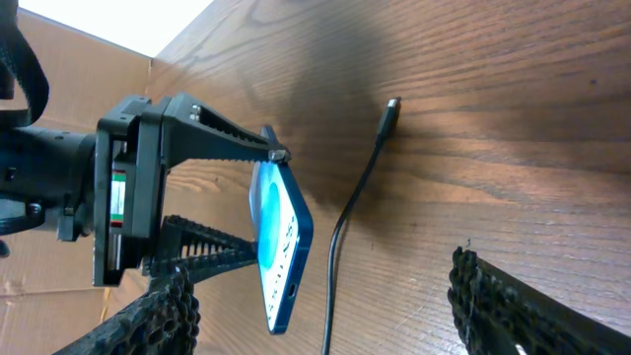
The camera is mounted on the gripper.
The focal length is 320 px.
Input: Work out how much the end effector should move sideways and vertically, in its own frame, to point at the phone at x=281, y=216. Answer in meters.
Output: 0.017 m to the left, 0.021 m down.
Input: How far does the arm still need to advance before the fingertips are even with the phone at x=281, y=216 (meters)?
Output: 0.078 m.
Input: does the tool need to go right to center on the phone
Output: No.
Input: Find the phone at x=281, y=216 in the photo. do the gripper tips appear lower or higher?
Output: Lower.
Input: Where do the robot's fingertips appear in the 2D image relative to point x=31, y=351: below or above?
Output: Above.
